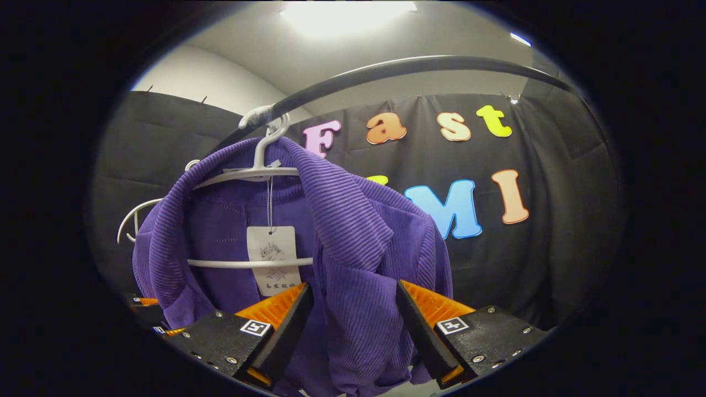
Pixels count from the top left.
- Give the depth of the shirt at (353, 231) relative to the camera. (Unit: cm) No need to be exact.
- It's about 13 cm away.
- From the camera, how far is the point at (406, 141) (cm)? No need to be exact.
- 85 cm or so.
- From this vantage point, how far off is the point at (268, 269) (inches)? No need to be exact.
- Maybe 6 in.
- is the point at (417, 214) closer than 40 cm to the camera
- Yes.
